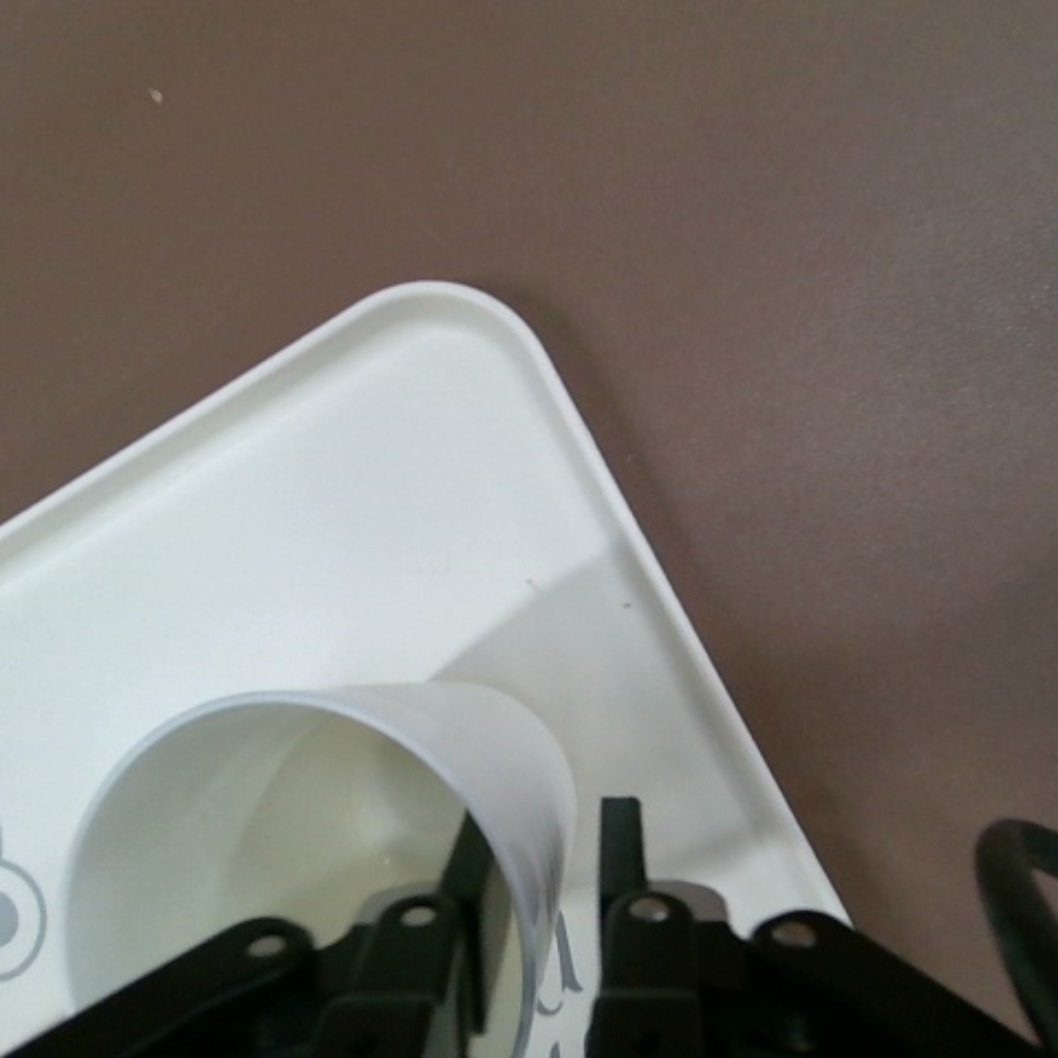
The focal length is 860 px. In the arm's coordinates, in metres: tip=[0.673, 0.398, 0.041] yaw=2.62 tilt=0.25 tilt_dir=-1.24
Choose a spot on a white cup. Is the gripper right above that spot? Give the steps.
White cup: at (296, 805)
Where the gripper would land: (550, 843)
Offset right in the image ≈ -0.064 m
Offset up in the image ≈ 0.000 m
Image right, in the arm's axes = (cos(yaw), sin(yaw)) = (cos(2.62), sin(2.62)) = (-0.867, 0.498)
Image up, in the arm's axes = (-sin(yaw), cos(yaw)) = (-0.498, -0.867)
Move = offset right · image right + offset up · image up = -0.064 · (-0.867, 0.498) + 0.000 · (-0.498, -0.867) = (0.055, -0.032) m
New position = tip + move = (0.673, 0.398) + (0.055, -0.032) = (0.728, 0.366) m
Length of the move = √(0.055² + (-0.032)²) = 0.064 m
Lined up (within 0.02 m)? 0.064 ≥ 0.02, so no
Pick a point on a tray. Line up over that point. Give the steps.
Tray: at (389, 508)
Where the gripper would land: (550, 843)
Offset right in the image ≈ -0.050 m
Offset up in the image ≈ 0.069 m
Image right, in the arm's axes = (cos(yaw), sin(yaw)) = (cos(2.62), sin(2.62)) = (-0.867, 0.498)
Image up, in the arm's axes = (-sin(yaw), cos(yaw)) = (-0.498, -0.867)
Move = offset right · image right + offset up · image up = -0.050 · (-0.867, 0.498) + 0.069 · (-0.498, -0.867) = (0.009, -0.085) m
New position = tip + move = (0.673, 0.398) + (0.009, -0.085) = (0.682, 0.313) m
Length of the move = √(0.009² + (-0.085)²) = 0.085 m
Lined up to begin with (within 0.02 m)? 0.085 ≥ 0.02, so no
